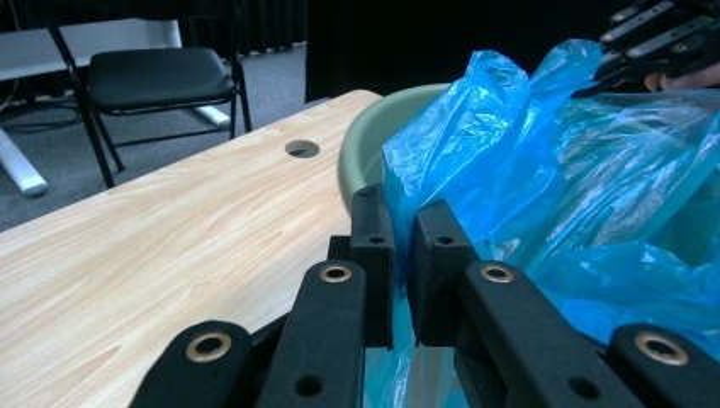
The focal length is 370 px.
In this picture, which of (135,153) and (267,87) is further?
(267,87)

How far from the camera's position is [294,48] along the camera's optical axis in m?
2.694

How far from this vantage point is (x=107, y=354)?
0.282 m

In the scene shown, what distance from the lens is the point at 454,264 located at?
0.254 ft

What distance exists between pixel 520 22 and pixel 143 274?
4.255 feet

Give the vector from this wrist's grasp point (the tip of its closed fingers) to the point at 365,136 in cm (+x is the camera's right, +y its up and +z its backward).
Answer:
(-0.6, 4.3, -8.2)

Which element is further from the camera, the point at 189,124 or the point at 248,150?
the point at 189,124

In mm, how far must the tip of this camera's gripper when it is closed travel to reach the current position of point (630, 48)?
250

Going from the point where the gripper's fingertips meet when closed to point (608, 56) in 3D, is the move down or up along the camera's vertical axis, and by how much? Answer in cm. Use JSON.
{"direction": "up", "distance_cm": 10.9}

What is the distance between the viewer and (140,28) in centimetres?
164.8

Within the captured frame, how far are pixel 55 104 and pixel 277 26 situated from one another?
1.358 m

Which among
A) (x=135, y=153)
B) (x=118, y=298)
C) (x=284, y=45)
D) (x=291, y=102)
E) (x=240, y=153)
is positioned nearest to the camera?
(x=118, y=298)

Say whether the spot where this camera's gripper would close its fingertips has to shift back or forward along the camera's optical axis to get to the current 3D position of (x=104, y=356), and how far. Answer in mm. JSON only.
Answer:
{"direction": "forward", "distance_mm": 167}

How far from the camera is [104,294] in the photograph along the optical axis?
32.1cm

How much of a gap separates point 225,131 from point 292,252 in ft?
4.687

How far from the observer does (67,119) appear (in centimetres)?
164.2

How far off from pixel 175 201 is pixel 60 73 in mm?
1830

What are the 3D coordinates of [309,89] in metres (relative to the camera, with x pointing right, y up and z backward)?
(-0.221, 0.508, -1.624)

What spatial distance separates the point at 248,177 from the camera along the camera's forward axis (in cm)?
47.1

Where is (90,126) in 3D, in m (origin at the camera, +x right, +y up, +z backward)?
(-0.718, 0.208, -0.976)

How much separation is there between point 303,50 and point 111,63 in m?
1.753

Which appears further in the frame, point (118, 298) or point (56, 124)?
point (56, 124)

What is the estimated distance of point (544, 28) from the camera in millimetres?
1156

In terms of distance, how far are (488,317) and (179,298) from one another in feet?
1.077

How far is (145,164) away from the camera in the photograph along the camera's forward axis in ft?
4.780

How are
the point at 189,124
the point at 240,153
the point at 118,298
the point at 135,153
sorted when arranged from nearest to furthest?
1. the point at 118,298
2. the point at 240,153
3. the point at 135,153
4. the point at 189,124

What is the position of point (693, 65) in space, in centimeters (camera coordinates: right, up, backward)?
(21.2, 8.8, -23.3)
